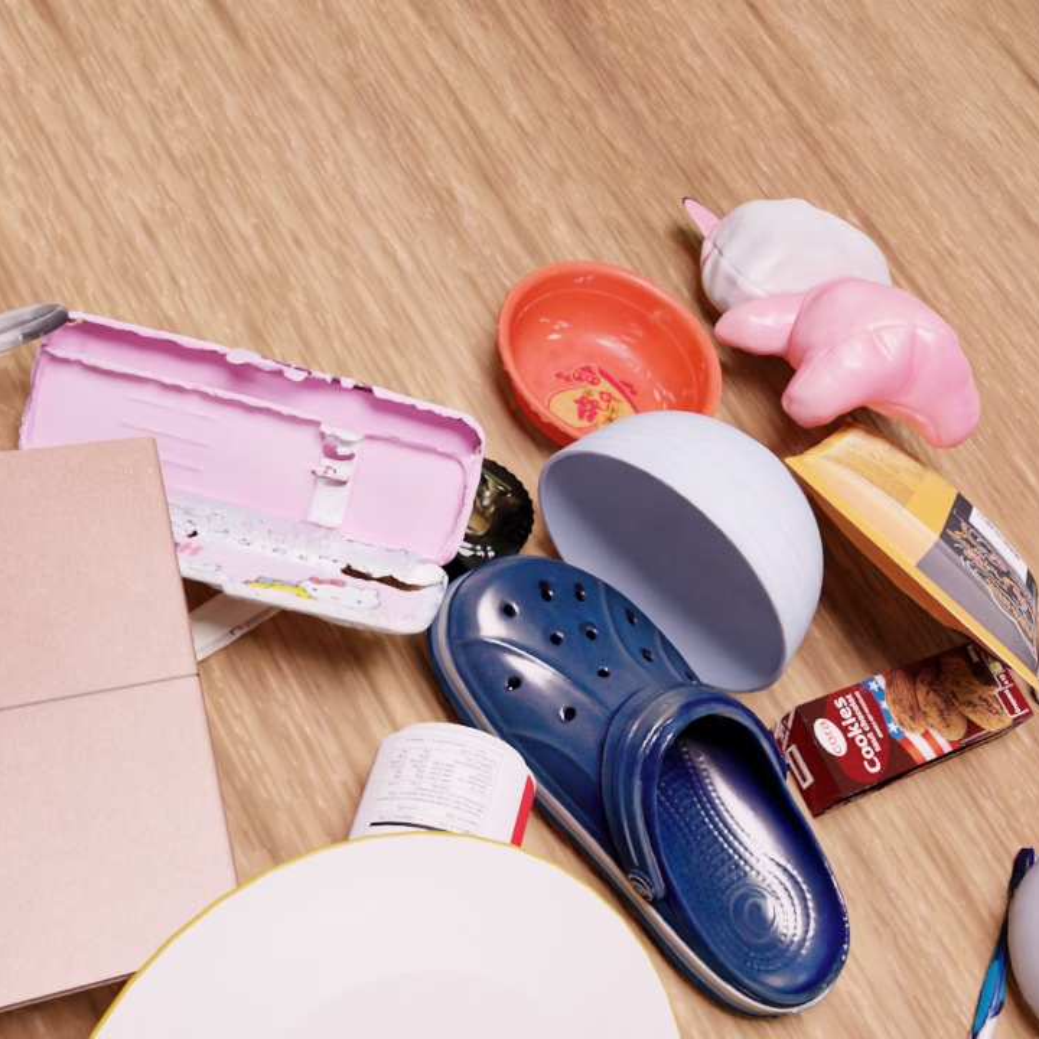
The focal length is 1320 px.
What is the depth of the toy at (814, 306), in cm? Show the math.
Edges: (733, 209), (949, 447)
True size ≈ 19.1 cm
Size in the image = √((949 - 733)² + (447 - 209)²) = 321 px
Distance = focal length · true size / size in the image = 1320 · 19.1 / 321 = 78.5 cm
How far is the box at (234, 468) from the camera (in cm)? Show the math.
Edges: (22, 415), (463, 533)
True size ≈ 19.6 cm
Size in the image = √((463 - 22)² + (533 - 415)²) = 457 px
Distance = focal length · true size / size in the image = 1320 · 19.6 / 457 = 56.6 cm
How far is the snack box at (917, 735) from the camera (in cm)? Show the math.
Edges: (789, 769), (1011, 672)
True size ≈ 12.9 cm
Size in the image = √((1011 - 789)² + (769 - 672)²) = 242 px
Distance = focal length · true size / size in the image = 1320 · 12.9 / 242 = 70.4 cm
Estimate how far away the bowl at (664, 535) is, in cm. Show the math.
Edges: (552, 454), (791, 660)
True size ≈ 15.1 cm
Size in the image = √((791 - 552)² + (660 - 454)²) = 316 px
Distance = focal length · true size / size in the image = 1320 · 15.1 / 316 = 63.1 cm
